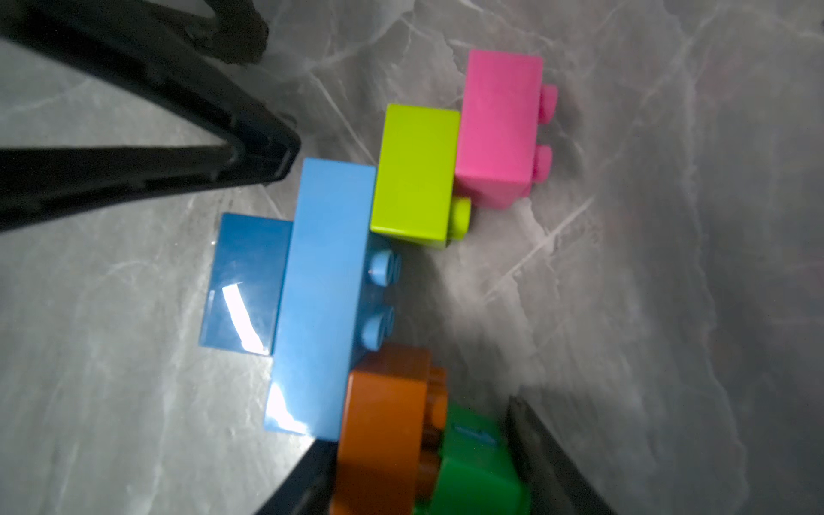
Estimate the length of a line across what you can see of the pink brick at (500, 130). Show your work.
Physical span ≈ 1.9 cm
Endpoints: (460, 126), (536, 134)
Span in the image = √((536 − 460)² + (134 − 126)²) = 76 px
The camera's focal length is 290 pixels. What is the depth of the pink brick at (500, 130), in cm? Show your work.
Depth = focal length × physical span ÷ span in the image = 290 × 1.9 ÷ 76 = 7.2 cm
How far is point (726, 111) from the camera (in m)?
0.101
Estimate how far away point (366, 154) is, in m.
0.104
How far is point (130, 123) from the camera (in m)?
0.108
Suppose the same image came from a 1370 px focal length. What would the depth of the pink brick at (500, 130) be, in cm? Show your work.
Depth = focal length × physical span ÷ span in the image = 1370 × 1.9 ÷ 76 = 34.2 cm
